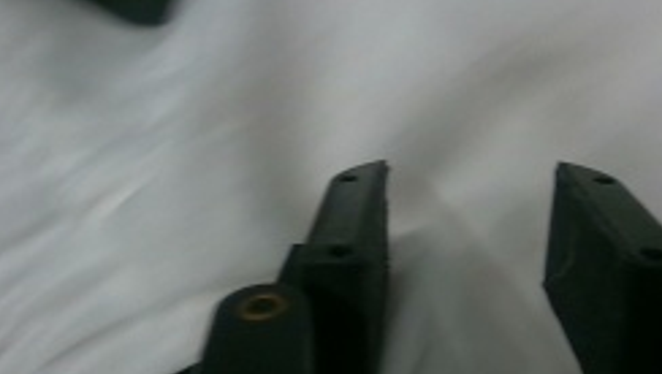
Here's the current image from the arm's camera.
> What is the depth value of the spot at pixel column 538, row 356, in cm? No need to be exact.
10 centimetres
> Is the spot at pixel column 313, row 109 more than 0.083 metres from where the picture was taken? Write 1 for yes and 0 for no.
1
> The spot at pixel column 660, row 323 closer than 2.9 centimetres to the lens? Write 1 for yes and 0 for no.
0
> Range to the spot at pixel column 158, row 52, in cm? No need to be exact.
20 centimetres
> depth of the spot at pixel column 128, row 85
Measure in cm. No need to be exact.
19 centimetres
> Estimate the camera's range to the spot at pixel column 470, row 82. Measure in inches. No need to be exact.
6 inches
